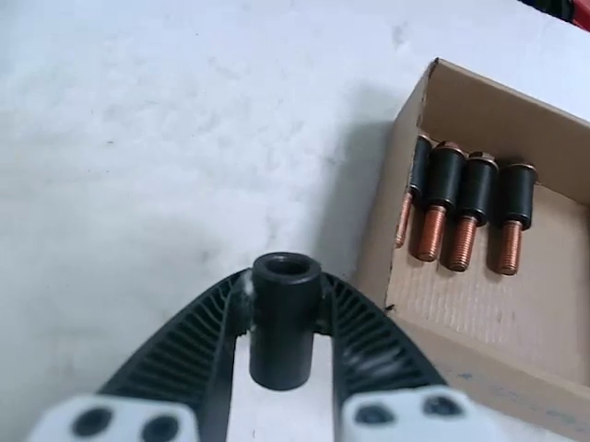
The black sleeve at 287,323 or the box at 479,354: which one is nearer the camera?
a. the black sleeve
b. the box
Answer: a
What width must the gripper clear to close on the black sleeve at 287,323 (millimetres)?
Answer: 19 millimetres
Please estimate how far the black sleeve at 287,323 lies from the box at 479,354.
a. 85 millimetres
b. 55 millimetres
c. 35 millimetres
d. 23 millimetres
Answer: a
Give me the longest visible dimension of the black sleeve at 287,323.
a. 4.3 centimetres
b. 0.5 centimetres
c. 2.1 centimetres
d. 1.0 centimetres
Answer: a
